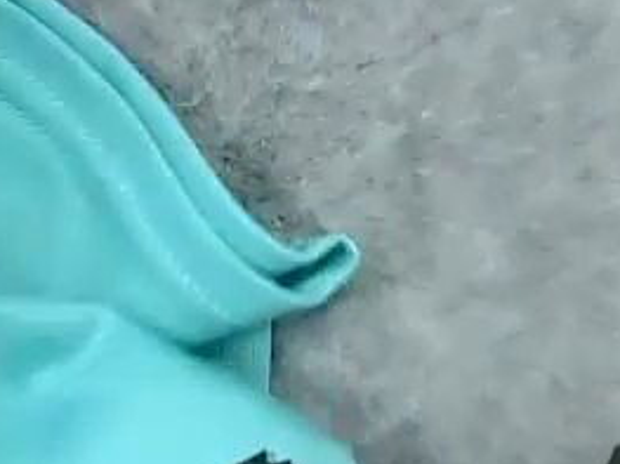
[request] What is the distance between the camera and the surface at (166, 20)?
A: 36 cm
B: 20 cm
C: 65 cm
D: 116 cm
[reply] B
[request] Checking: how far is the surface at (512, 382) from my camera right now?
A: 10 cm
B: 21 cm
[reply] B
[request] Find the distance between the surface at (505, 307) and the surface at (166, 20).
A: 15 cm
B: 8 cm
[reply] B
